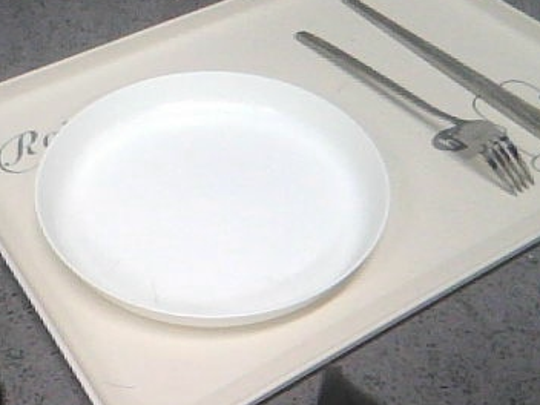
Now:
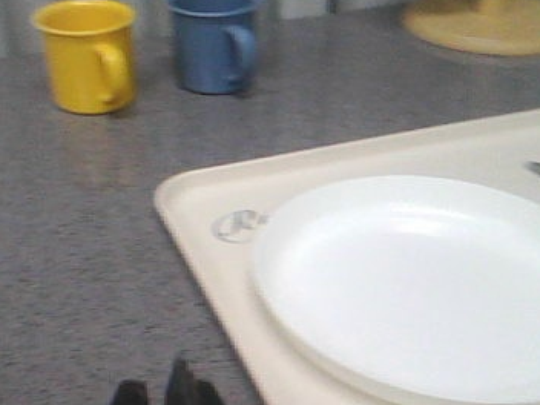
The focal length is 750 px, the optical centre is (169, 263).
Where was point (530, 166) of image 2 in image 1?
[298, 37]
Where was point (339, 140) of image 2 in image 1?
[116, 30]
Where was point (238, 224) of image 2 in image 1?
[20, 150]
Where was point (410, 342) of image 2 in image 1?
[192, 256]
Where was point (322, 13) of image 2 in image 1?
out of view
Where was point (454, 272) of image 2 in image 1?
[230, 171]
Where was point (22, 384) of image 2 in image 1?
out of view
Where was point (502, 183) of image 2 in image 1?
[273, 60]
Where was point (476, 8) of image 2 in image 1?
out of view
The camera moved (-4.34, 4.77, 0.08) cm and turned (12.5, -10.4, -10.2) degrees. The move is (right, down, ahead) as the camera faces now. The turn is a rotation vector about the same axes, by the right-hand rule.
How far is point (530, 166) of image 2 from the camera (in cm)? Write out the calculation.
Match in image 1: (298, 37)
Lens distortion: small
Corrected for the turn = (298, 37) rotated by (-12.5, 10.4, 10.2) degrees = (461, 238)
Shift in y = 238 - 166 = 72 px
Pixels from centre = 238 - 263 = -25 px
Depth = (focal length × move down - pixels from centre × move ahead) / shift = (750 × 4.77 - (-25) × 0.08) / 72 = (3577.5 - (-2)) / 72 = 3579.5 / 72 = 49.7 cm
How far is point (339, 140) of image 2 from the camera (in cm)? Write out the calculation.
Match in image 1: (116, 30)
Lens distortion: small
Corrected for the turn = (116, 30) rotated by (-12.5, 10.4, 10.2) degrees = (278, 206)
Shift in y = 206 - 140 = 66 px
Pixels from centre = 206 - 263 = -57 px
Depth = (focal length × move down - pixels from centre × move ahead) / shift = (750 × 4.77 - (-57) × 0.08) / 66 = (3577.5 - (-4.56)) / 66 = 3582.06 / 66 = 54.3 cm
